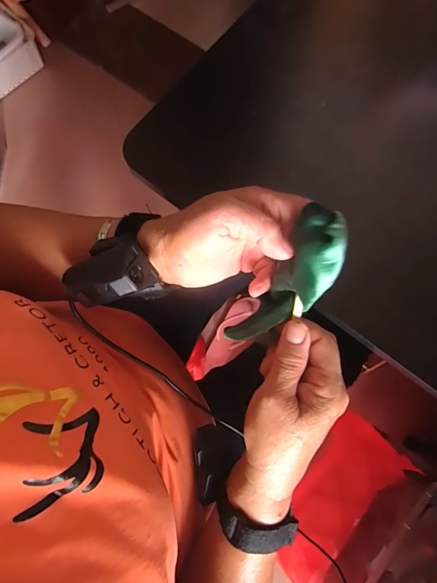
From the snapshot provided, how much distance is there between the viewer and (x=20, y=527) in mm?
169

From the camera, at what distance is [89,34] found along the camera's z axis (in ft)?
4.53

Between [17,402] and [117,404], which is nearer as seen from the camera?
[17,402]

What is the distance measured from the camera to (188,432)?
0.33 meters

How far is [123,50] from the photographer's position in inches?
55.58

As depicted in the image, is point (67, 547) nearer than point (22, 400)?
Yes

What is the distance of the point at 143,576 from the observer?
7.64 inches

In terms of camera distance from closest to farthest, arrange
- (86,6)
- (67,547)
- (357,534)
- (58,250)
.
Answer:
(67,547) < (58,250) < (357,534) < (86,6)

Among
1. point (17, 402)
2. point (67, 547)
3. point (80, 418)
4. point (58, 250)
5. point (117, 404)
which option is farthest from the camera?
point (58, 250)

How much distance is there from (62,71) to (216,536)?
146.2cm

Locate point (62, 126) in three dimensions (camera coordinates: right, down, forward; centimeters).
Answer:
(-54.2, -57.4, 122.3)

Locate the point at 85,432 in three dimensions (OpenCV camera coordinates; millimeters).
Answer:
(-81, 86, 214)

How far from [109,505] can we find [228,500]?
11.2cm

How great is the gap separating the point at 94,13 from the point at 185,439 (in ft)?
5.31

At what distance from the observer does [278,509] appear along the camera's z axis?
257 millimetres

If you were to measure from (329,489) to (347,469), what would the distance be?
4.4 cm

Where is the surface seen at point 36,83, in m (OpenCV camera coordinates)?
(-0.631, -0.724, 1.220)

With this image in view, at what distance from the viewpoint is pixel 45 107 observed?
1.23 m

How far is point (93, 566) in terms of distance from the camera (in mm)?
178

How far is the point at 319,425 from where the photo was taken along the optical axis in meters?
0.24

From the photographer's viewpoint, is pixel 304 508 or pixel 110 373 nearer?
pixel 110 373

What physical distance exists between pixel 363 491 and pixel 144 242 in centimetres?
51.7

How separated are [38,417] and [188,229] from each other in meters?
0.14
